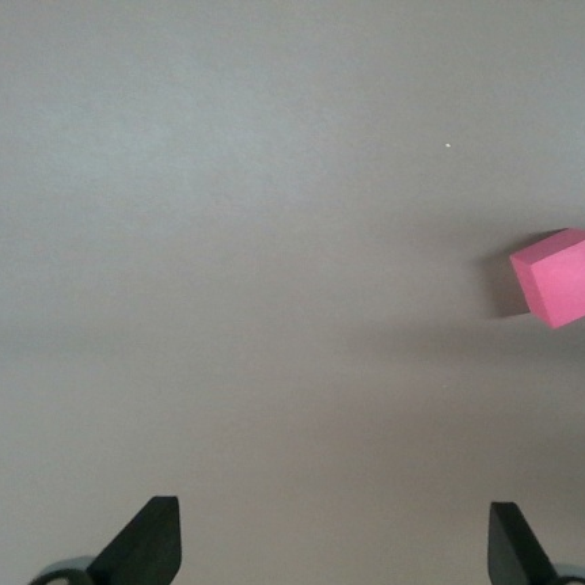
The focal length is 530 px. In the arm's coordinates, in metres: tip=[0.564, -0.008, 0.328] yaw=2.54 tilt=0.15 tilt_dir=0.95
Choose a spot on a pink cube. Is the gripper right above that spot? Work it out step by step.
Pink cube: at (563, 272)
Going straight down, the gripper lands at: (357, 313)
Gap right in the image ≈ 0.168 m
Gap up in the image ≈ 0.043 m
Image right, in the arm's axes = (cos(yaw), sin(yaw)) = (cos(2.54), sin(2.54)) = (-0.824, 0.566)
Image up, in the arm's axes = (-sin(yaw), cos(yaw)) = (-0.566, -0.824)
Move = gap right × image right + gap up × image up = 0.168 × (-0.824, 0.566) + 0.043 × (-0.566, -0.824) = (-0.163, 0.060) m
New position = tip + move = (0.564, -0.008) + (-0.163, 0.060) = (0.401, 0.052) m
Length of the move = √((-0.163)² + 0.060²) = 0.174 m
Lined up (within 0.02 m)? 0.174 ≥ 0.02, so no
